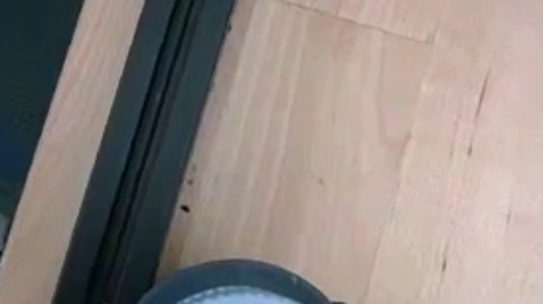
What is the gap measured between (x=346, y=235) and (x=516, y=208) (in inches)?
1.77

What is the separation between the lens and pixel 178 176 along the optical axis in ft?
0.480

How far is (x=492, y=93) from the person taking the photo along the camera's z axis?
180 mm

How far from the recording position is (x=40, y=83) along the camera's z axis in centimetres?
52.9

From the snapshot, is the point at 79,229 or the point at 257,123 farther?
the point at 257,123

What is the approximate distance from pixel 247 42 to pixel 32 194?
0.067 m

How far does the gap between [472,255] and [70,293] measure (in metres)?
0.102

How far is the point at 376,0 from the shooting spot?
0.587 ft

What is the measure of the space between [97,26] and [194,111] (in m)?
0.033

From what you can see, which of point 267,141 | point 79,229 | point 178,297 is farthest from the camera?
point 267,141

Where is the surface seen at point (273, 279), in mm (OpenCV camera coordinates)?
(0, 17, 87)

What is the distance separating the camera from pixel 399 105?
0.573 feet

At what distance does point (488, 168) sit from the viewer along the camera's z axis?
176mm

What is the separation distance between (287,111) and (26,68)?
0.426 m

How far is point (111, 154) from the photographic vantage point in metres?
0.138

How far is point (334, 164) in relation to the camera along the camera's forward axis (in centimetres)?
16.8

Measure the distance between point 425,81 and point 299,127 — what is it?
36mm

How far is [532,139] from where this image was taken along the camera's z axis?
179 mm

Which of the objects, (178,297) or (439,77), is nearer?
(178,297)

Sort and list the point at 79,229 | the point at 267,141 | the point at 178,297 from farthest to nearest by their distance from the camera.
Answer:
the point at 267,141 > the point at 79,229 > the point at 178,297

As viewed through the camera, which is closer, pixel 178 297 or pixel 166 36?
pixel 178 297

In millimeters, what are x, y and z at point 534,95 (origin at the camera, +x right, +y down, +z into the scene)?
(67, -14, 182)

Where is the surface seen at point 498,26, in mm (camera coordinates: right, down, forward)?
(58, -32, 184)
